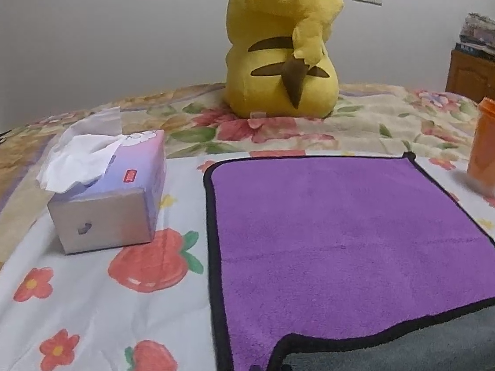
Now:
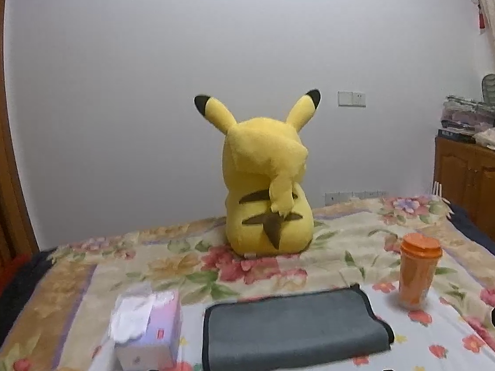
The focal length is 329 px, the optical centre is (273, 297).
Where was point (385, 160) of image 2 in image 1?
[396, 62]
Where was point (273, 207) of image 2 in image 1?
[297, 54]
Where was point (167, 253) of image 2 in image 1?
[146, 117]
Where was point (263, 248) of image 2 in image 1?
[277, 107]
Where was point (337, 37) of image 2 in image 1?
out of view
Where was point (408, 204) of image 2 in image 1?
[436, 99]
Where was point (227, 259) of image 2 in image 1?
[227, 119]
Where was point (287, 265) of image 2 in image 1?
[308, 128]
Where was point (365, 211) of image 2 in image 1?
[391, 94]
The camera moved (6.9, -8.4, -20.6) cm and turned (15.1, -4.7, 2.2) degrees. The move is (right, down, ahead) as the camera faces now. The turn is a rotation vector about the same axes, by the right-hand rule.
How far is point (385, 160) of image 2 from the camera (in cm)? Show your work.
Same point in image 1: (396, 62)
Lens distortion: too large to triangulate
Estimated depth ≈ 179.1 cm
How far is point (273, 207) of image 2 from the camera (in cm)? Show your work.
Same point in image 1: (297, 54)
Lens distortion: too large to triangulate
Estimated depth ≈ 76.1 cm
